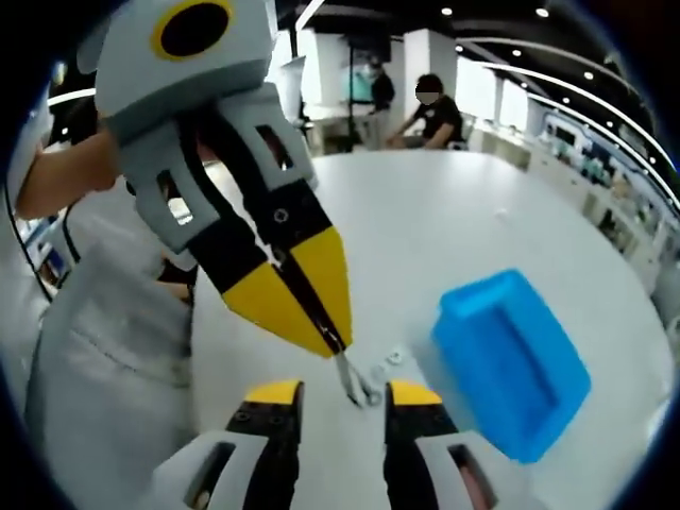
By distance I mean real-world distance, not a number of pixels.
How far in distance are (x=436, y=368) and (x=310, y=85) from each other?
12.977ft

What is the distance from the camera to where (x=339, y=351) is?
0.089 m

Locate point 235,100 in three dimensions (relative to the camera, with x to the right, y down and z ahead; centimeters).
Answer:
(-4.7, -7.5, 7.0)

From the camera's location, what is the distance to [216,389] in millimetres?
174

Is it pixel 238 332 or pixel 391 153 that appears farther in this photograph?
pixel 391 153

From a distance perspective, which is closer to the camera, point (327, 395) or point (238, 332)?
point (327, 395)

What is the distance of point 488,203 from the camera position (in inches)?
16.93

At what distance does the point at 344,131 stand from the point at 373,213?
211.6cm

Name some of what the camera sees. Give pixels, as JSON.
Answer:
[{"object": "tweezers", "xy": [356, 386]}]

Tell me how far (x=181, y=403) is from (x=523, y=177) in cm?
111.1

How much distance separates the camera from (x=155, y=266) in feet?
1.809

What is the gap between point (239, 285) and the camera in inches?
2.75

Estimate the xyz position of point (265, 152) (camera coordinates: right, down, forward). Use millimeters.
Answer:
(-30, -47, 76)

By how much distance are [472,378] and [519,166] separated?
3.655 meters

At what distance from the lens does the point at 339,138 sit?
2093 mm

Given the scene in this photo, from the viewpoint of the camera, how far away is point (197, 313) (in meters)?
0.239

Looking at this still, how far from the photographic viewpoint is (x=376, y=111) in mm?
1746

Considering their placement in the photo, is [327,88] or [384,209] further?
[327,88]
